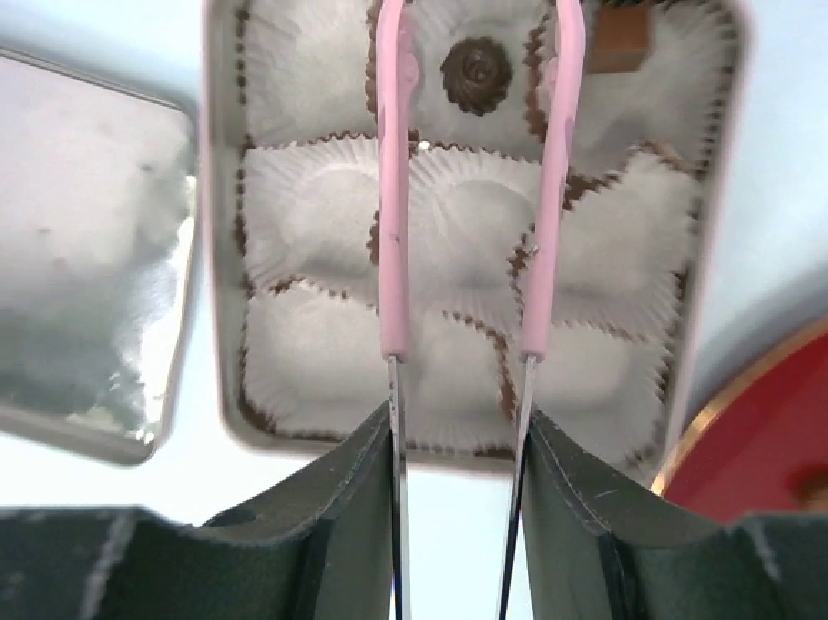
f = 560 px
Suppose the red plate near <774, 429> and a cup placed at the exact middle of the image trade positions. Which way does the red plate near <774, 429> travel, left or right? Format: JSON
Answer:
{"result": "left"}
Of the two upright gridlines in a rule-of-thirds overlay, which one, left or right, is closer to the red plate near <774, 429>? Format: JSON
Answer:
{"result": "right"}
